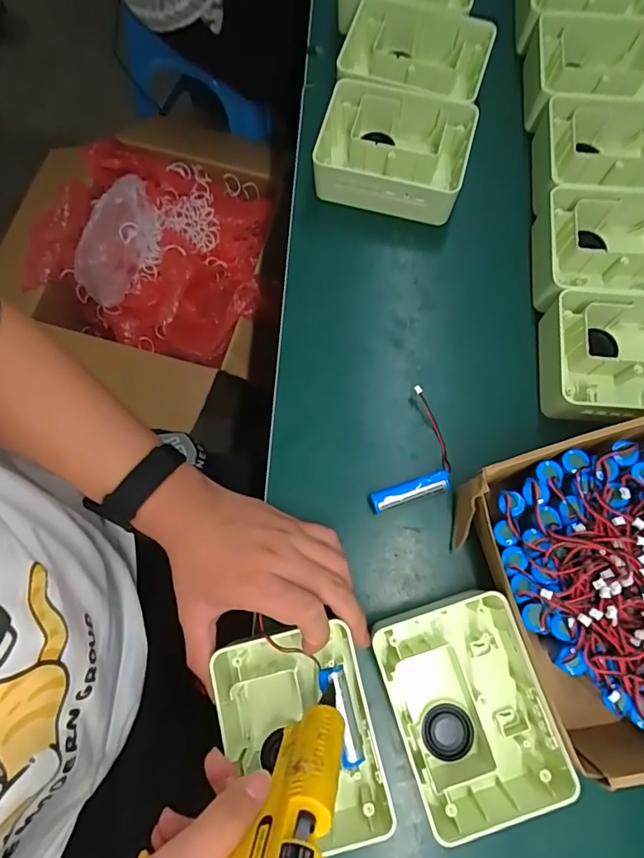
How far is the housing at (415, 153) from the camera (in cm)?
48.7
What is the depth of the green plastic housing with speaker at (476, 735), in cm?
36.7
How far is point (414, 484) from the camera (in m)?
0.41
